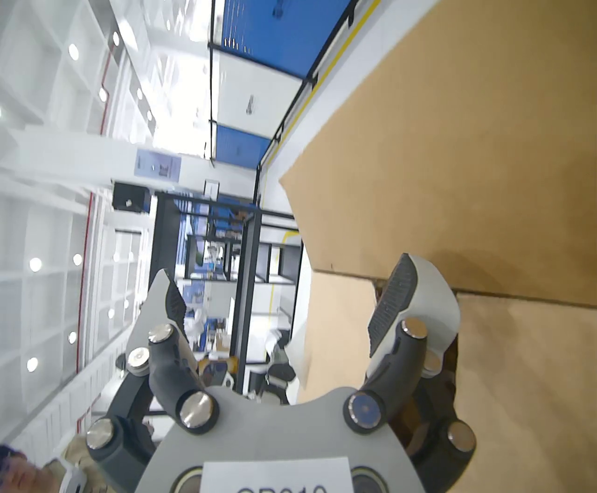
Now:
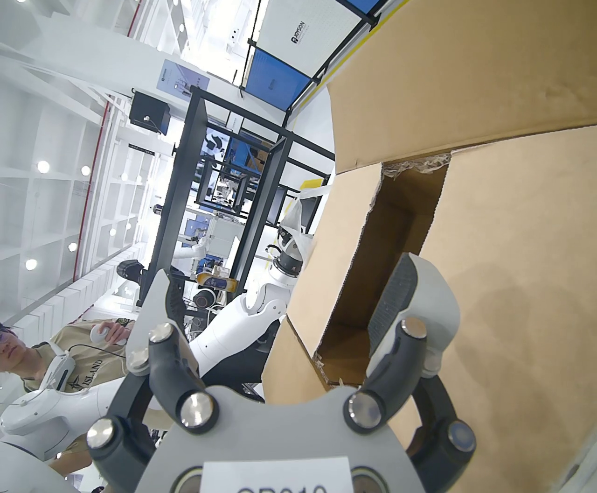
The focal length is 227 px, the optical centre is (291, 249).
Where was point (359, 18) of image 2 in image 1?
[300, 80]
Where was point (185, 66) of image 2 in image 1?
[157, 151]
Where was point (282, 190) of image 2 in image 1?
[266, 246]
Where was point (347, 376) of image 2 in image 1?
out of view
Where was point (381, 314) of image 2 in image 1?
on the gripper
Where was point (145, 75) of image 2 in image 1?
[121, 166]
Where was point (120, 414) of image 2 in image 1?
on the gripper
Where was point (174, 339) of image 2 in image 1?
on the gripper
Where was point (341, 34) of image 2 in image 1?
[290, 94]
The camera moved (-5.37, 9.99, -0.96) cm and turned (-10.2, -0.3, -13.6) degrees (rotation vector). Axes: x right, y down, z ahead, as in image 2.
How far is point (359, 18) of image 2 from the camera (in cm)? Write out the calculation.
In image 1: (300, 80)
Lens distortion: too large to triangulate
Depth by eye ≈ 205.8 cm
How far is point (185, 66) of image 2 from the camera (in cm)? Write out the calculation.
In image 1: (157, 151)
Lens distortion: too large to triangulate
Depth by eye ≈ 299.0 cm
